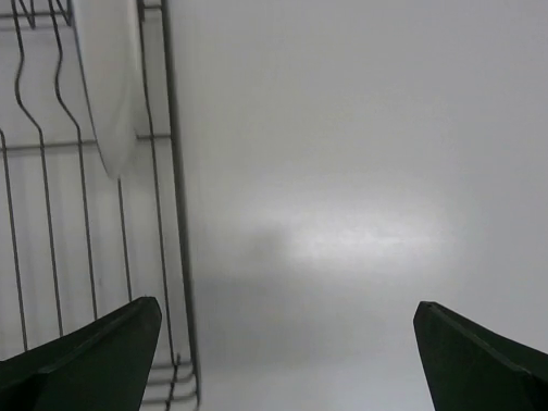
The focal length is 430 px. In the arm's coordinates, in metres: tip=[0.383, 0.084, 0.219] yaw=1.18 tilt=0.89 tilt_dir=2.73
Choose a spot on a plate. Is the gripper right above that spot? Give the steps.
Plate: at (106, 21)
Spot straight below the gripper: (277, 283)
Offset right in the picture ~ -0.085 m
Offset up in the picture ~ 0.135 m
Picture right, in the arm's axes = (cos(yaw), sin(yaw)) = (cos(1.18), sin(1.18)) = (0.381, 0.925)
Picture up, in the arm's axes = (-sin(yaw), cos(yaw)) = (-0.925, 0.381)
Move = offset right * picture right + offset up * picture up = -0.085 * (0.381, 0.925) + 0.135 * (-0.925, 0.381) = (-0.157, -0.027) m
Target = tip + move = (0.383, 0.084) + (-0.157, -0.027) = (0.226, 0.057) m
Length of the move = sqrt((-0.157)**2 + (-0.027)**2) = 0.159 m
Lined up (within 0.02 m)? 0.159 >= 0.02, so no
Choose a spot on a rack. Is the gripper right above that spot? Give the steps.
Rack: at (60, 244)
Spot straight below the gripper: (277, 283)
Offset right in the picture ~ -0.190 m
Offset up in the picture ~ 0.035 m
Picture right, in the arm's axes = (cos(yaw), sin(yaw)) = (cos(1.18), sin(1.18)) = (0.381, 0.925)
Picture up, in the arm's axes = (-sin(yaw), cos(yaw)) = (-0.925, 0.381)
Move = offset right * picture right + offset up * picture up = -0.190 * (0.381, 0.925) + 0.035 * (-0.925, 0.381) = (-0.105, -0.162) m
Target = tip + move = (0.383, 0.084) + (-0.105, -0.162) = (0.278, -0.078) m
Length of the move = sqrt((-0.105)**2 + (-0.162)**2) = 0.193 m
Lined up (within 0.02 m)? 0.193 >= 0.02, so no
